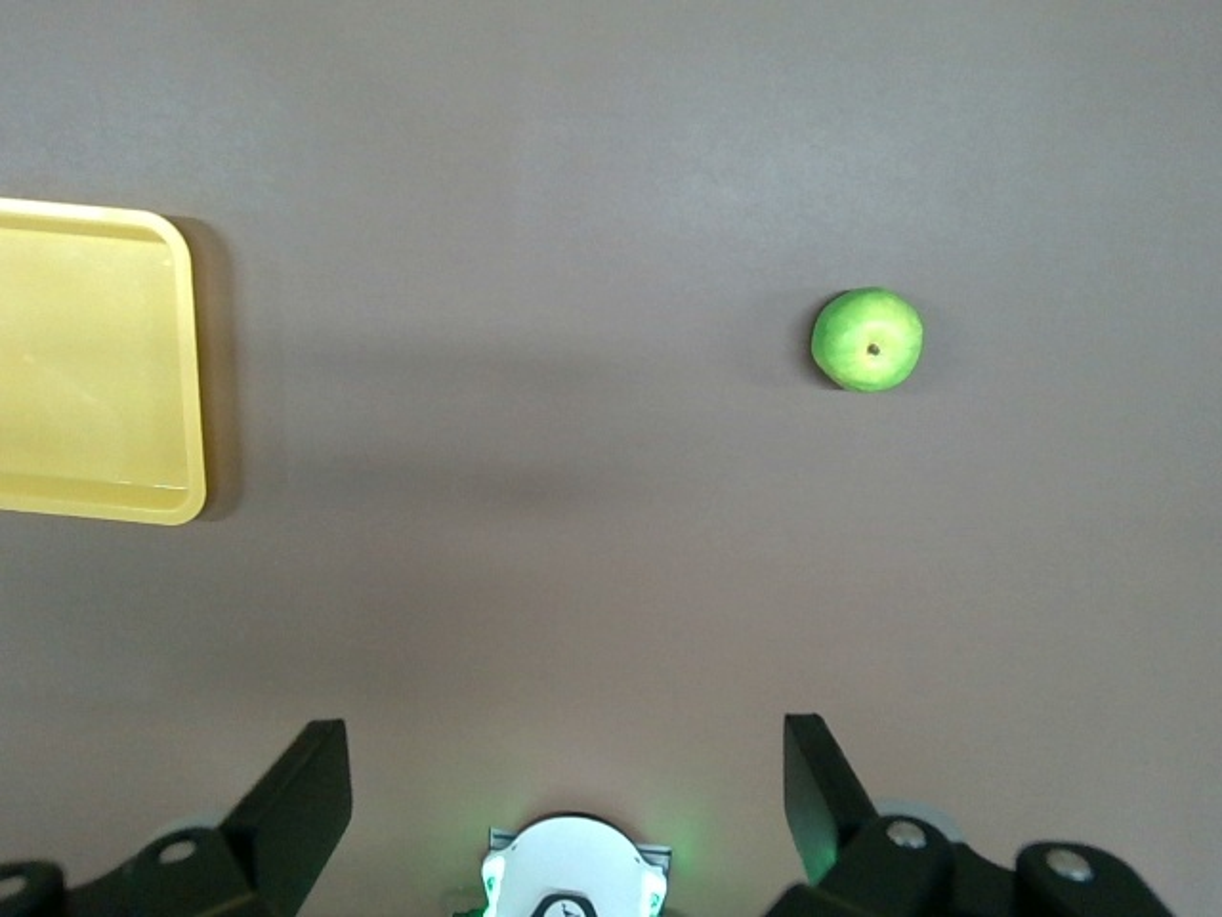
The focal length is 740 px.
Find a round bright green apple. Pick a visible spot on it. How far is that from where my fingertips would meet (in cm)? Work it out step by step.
Where the fingertips would meet: pixel (566, 730), depth ≈ 16.4 cm
Round bright green apple: pixel (867, 335), depth ≈ 54.0 cm
Forward = object depth − fingertip depth = 54.0 − 16.4 = 37.6 cm
Right of the fingertips ≈ 19.5 cm
Down from the fingertips ≈ -15.2 cm
Total distance = √(forward² + right² + down²) = √(37.6² + 19.5² + (-15.2)²) = 45.0 cm
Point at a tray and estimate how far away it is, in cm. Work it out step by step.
Position in the image: (100, 367)
Edges: (103, 209), (103, 516)
Size in the image = 516 − 209 = 307 px
Real size ≈ 26.0 cm
Depth = focal length × real size ÷ size in the image = 740 × 26.0 ÷ 307 = 62.7 cm
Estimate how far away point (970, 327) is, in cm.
59.7
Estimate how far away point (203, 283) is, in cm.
61.4
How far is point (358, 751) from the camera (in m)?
0.731
